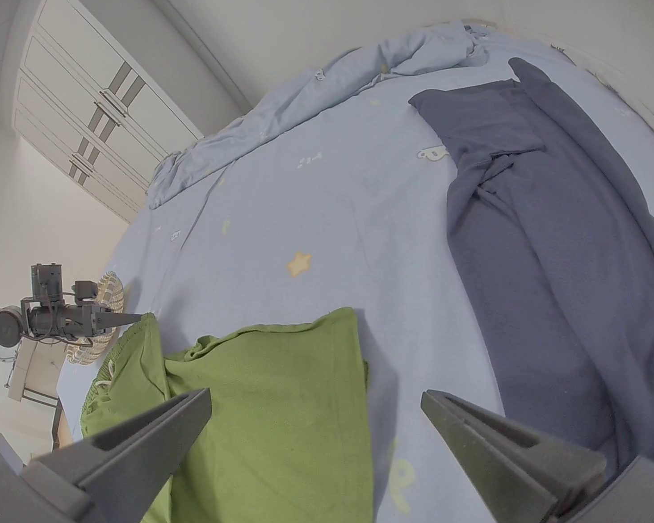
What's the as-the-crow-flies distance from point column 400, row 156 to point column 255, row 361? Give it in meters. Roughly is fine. 0.32 m
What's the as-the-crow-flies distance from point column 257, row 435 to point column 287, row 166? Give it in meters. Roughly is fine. 0.45 m
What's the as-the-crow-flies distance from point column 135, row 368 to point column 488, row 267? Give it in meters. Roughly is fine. 0.44 m
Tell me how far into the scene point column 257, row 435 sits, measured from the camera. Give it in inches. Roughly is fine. 7 in
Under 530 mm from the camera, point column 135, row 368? Yep
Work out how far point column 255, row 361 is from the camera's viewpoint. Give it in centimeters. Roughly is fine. 19 cm
